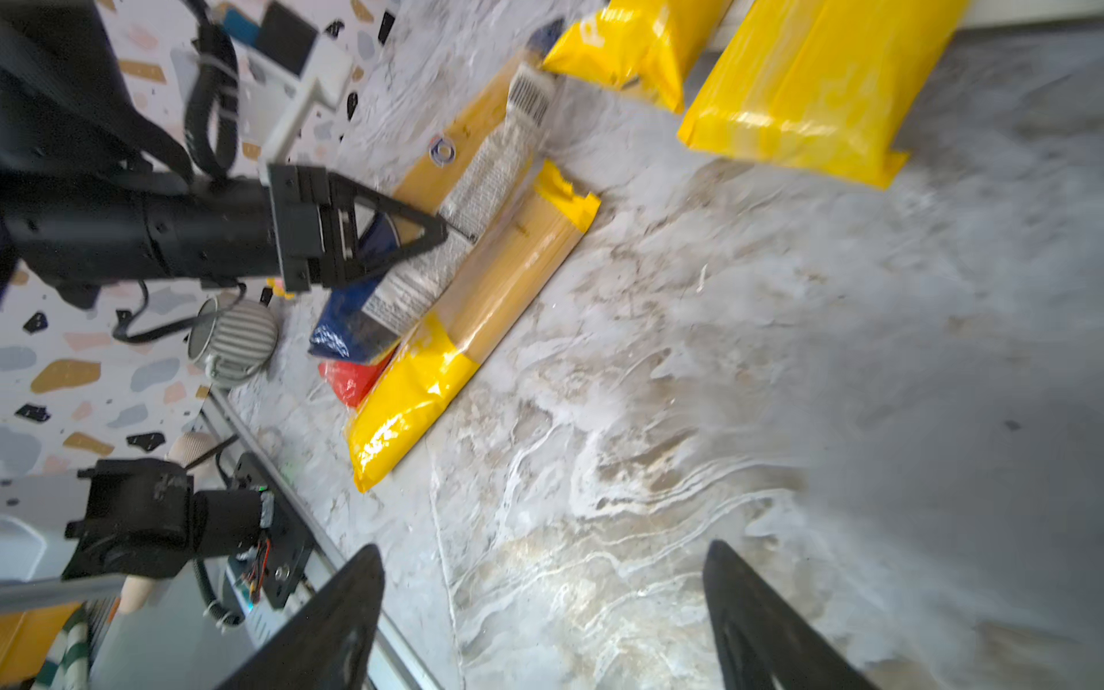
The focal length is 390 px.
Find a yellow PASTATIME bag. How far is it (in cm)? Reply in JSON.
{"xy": [523, 248], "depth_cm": 30.0}
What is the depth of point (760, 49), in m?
0.168
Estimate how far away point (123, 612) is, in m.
0.508
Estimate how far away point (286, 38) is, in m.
0.212
